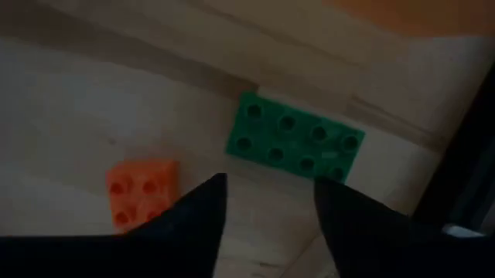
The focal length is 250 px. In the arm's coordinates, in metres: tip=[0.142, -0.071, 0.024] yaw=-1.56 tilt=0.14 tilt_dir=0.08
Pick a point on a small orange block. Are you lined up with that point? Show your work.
Small orange block: at (139, 192)
Going straight down, the gripper lands at: (271, 169)
Error right in the image ≈ -0.067 m
Error up in the image ≈ -0.012 m
Image right, in the arm's axes = (cos(yaw), sin(yaw)) = (cos(-1.56), sin(-1.56)) = (0.011, -1.000)
Image up, in the arm's axes = (-sin(yaw), cos(yaw)) = (1.000, 0.011)
Move = error right × image right + error up × image up = -0.067 × (0.011, -1.000) + (-0.012) × (1.000, 0.011) = (-0.013, 0.067) m
Target = tip + move = (0.142, -0.071) + (-0.013, 0.067) = (0.129, -0.004) m
Distance to move = √((-0.013)² + 0.067²) = 0.068 m
Lined up (within 0.02 m)? 0.068 ≥ 0.02, so no
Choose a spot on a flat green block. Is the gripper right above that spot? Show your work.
Flat green block: at (293, 147)
Going straight down, the gripper lands at: (271, 169)
Error right in the image ≈ 0.011 m
Error up in the image ≈ 0.011 m
Image right, in the arm's axes = (cos(yaw), sin(yaw)) = (cos(-1.56), sin(-1.56)) = (0.011, -1.000)
Image up, in the arm's axes = (-sin(yaw), cos(yaw)) = (1.000, 0.011)
Move = error right × image right + error up × image up = 0.011 × (0.011, -1.000) + 0.011 × (1.000, 0.011) = (0.011, -0.011) m
Target = tip + move = (0.142, -0.071) + (0.011, -0.011) = (0.153, -0.082) m
Distance to move = √(0.011² + (-0.011)²) = 0.016 m
Lined up (within 0.02 m)? 0.016 < 0.02, so yes
